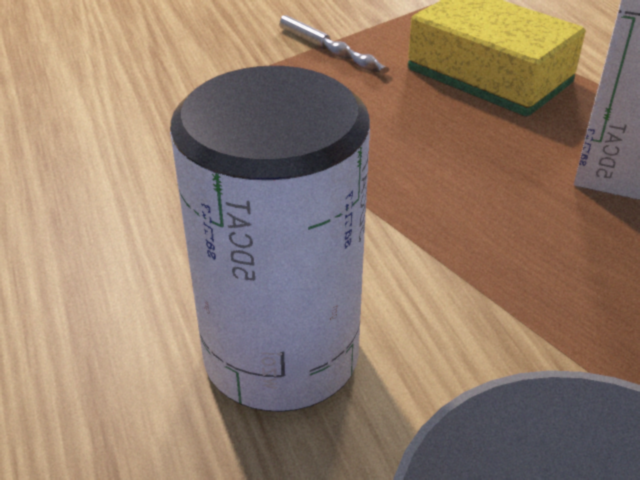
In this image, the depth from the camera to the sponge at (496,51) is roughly 47.5 cm.
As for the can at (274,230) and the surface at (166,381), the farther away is the surface at (166,381).
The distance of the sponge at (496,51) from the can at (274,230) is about 27.5 cm.
